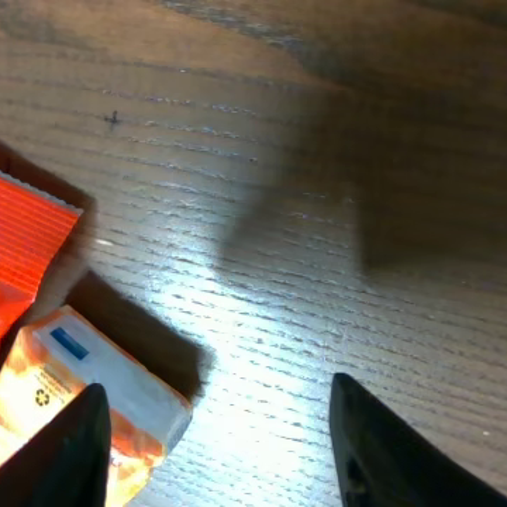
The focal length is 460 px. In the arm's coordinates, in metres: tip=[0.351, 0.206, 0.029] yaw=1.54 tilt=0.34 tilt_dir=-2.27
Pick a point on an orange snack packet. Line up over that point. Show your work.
Orange snack packet: pixel (64, 358)
Going straight down, the gripper lands at: (245, 343)
Offset right in the picture ≈ -0.046 m
Offset up in the picture ≈ -0.001 m
Picture right, in the arm's axes = (cos(yaw), sin(yaw)) = (cos(1.54), sin(1.54)) = (0.031, 1.000)
Picture up, in the arm's axes = (-sin(yaw), cos(yaw)) = (-1.000, 0.031)
Move = offset right × picture right + offset up × picture up = -0.046 × (0.031, 1.000) + (-0.001) × (-1.000, 0.031) = (0.000, -0.046) m
Target = tip + move = (0.351, 0.206) + (0.000, -0.046) = (0.351, 0.160) m
Length of the move = √(0.000² + (-0.046)²) = 0.046 m
Lined up before moving (within 0.02 m)? 0.046 ≥ 0.02, so no
